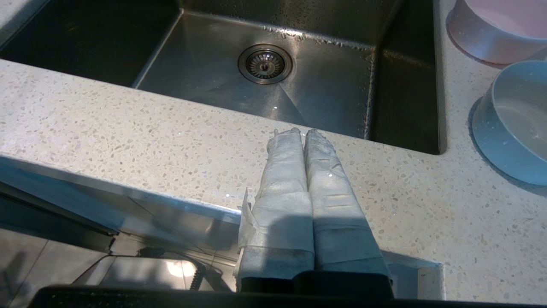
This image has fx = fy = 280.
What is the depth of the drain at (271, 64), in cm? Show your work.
Actual size ≈ 11.7 cm
Endpoints: (238, 64), (291, 64)
Size in the image = 291 - 238 = 53 px
Distance from the camera = focal length · actual size / size in the image = 280 · 11.7 / 53 = 61.8 cm
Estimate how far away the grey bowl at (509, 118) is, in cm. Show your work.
Actual size ≈ 10.5 cm
Endpoints: (509, 65), (509, 175)
Size in the image = 175 - 65 = 110 px
Distance from the camera = focal length · actual size / size in the image = 280 · 10.5 / 110 = 26.7 cm
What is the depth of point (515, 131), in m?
0.274
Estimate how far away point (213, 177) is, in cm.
24.3
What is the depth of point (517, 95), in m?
0.282
